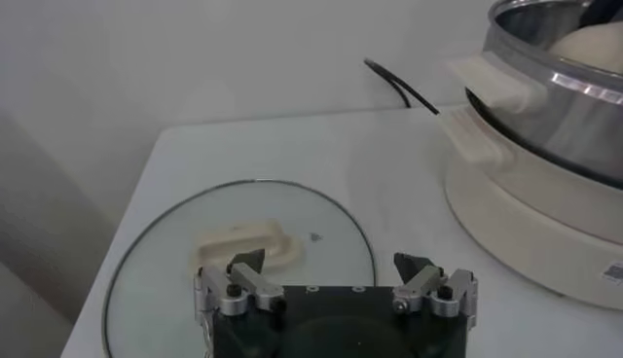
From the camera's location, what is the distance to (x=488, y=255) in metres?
0.362

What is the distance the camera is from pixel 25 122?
0.527 meters

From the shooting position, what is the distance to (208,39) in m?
0.486

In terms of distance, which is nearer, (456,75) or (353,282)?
(456,75)

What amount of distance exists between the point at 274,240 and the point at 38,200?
599 mm

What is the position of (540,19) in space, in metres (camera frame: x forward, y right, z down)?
(0.365, 0.262, -0.185)

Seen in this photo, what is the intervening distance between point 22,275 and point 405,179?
91.0 centimetres

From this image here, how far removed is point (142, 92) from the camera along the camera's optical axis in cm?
52.3

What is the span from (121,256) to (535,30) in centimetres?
54.5

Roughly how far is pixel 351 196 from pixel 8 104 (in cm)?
56.2

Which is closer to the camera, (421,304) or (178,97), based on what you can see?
(421,304)

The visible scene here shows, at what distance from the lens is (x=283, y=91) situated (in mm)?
555

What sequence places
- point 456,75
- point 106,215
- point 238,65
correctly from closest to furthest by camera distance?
point 456,75
point 238,65
point 106,215

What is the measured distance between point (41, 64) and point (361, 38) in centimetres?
49.1

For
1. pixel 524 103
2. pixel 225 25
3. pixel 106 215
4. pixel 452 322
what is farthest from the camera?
pixel 106 215

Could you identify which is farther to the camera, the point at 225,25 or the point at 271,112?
the point at 271,112

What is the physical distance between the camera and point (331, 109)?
1.935 ft

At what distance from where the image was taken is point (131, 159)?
596mm

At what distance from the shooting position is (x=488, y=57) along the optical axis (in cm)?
28.7

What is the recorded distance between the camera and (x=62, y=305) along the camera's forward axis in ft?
2.810

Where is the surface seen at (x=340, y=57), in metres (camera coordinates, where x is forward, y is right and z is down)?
(0.530, 0.045, -0.203)

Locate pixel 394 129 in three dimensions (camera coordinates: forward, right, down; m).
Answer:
(0.550, 0.140, -0.087)

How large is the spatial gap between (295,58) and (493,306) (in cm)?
43.6
